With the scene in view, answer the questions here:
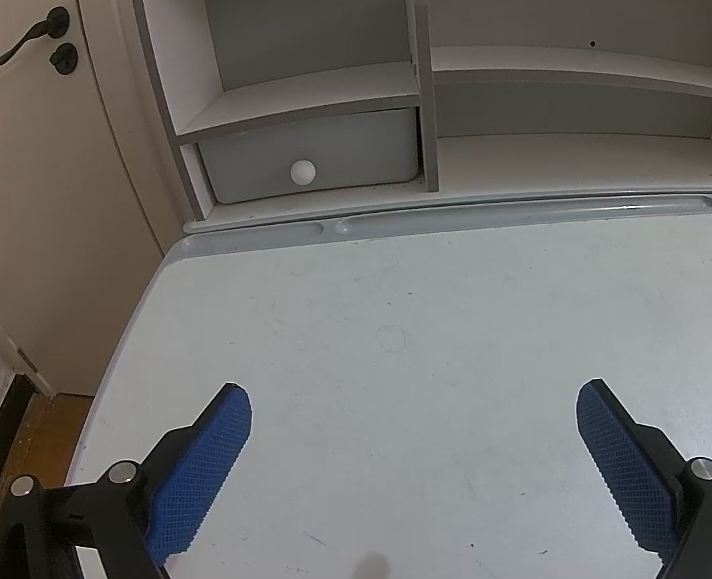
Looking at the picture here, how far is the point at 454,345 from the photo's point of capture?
10.07 inches

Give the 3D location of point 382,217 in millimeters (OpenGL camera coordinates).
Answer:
(25, 67, -380)

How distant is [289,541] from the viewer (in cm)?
18.0

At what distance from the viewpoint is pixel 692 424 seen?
0.563 ft

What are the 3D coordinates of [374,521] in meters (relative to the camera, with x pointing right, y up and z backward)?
(0.006, -0.116, -0.182)

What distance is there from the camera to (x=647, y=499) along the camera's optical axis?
0.057 m

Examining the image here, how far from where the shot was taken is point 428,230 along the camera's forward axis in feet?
1.160

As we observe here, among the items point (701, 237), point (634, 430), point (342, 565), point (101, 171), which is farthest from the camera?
point (101, 171)

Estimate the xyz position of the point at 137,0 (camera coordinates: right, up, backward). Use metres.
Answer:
(-0.212, 0.255, -0.266)

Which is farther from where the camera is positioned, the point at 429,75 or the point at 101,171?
the point at 101,171

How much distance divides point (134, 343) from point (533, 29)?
0.535 m

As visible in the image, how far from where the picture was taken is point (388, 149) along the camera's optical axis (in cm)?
38.4

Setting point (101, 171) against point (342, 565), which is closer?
point (342, 565)

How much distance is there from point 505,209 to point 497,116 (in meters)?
0.184

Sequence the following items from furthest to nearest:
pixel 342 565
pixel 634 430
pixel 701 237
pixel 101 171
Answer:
pixel 101 171
pixel 701 237
pixel 342 565
pixel 634 430

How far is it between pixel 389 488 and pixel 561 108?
49.0cm

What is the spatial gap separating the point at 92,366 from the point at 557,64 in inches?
46.57

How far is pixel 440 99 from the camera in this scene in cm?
45.9

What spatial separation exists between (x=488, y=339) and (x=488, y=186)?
0.641ft

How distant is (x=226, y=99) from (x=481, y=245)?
0.335 m

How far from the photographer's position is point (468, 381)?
0.768 ft

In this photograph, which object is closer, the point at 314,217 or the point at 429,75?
the point at 429,75

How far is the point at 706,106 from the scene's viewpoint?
40.0 cm
